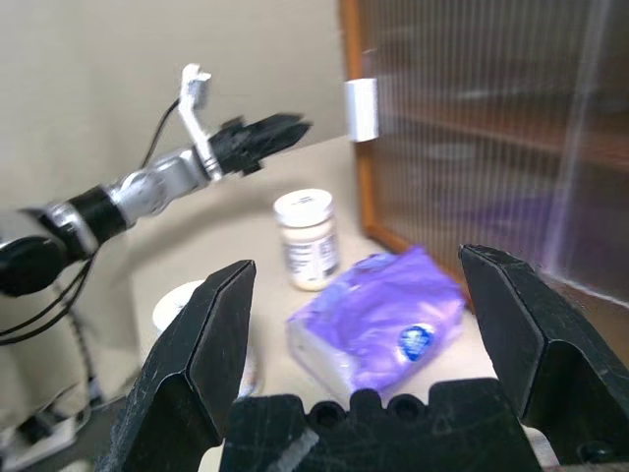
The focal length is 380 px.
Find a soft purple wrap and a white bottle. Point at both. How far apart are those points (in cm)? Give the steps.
Soft purple wrap: pixel (391, 310), depth ≈ 27.1 cm
White bottle: pixel (305, 211), depth ≈ 36.7 cm
Difference in the image plane ≈ 9.8 cm
Depth difference = 36.7 - 27.1 = 9.6 cm
Total distance = √(difference in the image plane² + depth difference²) = √(9.8² + 9.6²) = 13.7 cm
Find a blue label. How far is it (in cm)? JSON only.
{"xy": [416, 338], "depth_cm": 26.9}
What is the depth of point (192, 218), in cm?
54.2
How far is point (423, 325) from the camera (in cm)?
27.4
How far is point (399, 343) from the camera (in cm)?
26.3
